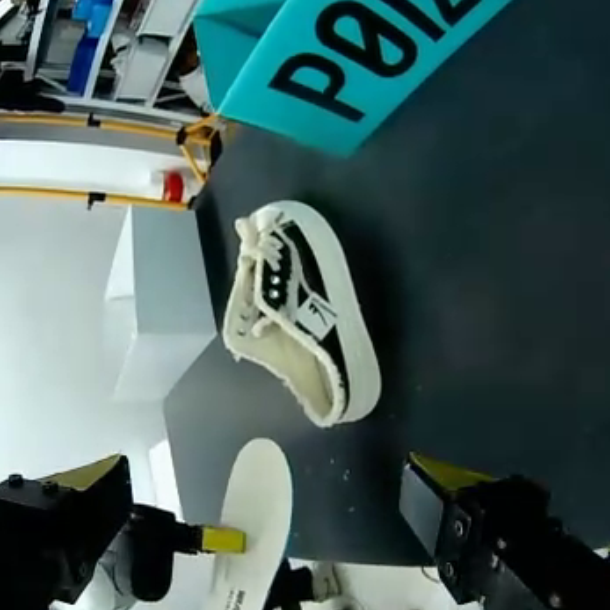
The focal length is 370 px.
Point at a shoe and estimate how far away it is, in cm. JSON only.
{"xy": [292, 319], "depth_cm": 32.1}
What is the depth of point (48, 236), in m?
1.752
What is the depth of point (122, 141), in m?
1.991
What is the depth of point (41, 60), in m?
1.642
